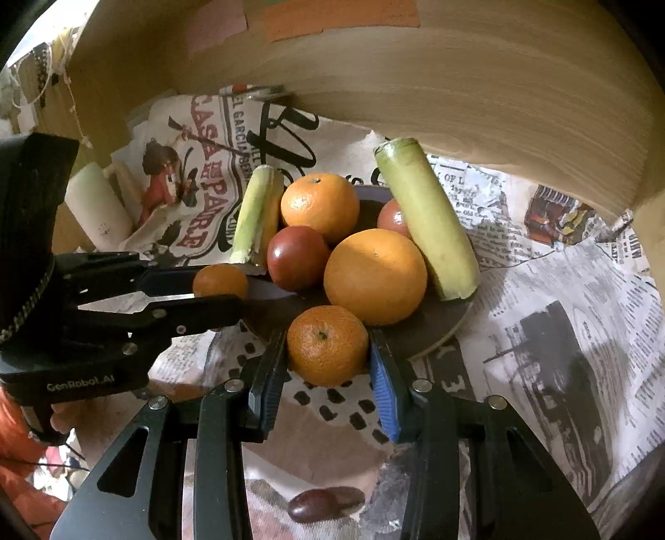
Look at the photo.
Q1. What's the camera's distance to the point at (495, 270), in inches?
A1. About 7.3 in.

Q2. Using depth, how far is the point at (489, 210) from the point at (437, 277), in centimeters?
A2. About 17.3 cm.

